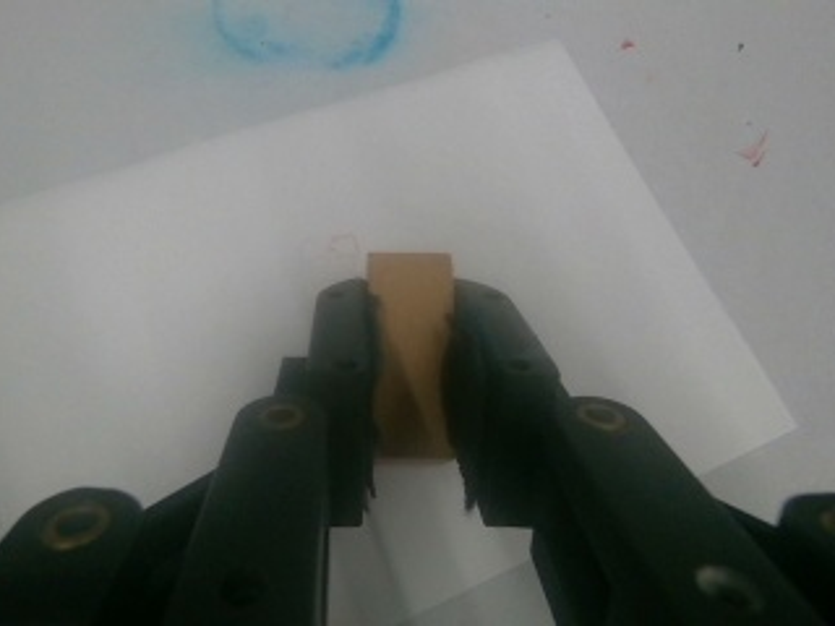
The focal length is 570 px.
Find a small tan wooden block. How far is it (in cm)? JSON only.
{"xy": [410, 280], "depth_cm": 9.9}
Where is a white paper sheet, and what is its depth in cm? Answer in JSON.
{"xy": [134, 280], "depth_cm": 12.0}
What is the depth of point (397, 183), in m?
0.131
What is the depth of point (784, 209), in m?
0.137
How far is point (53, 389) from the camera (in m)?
0.111
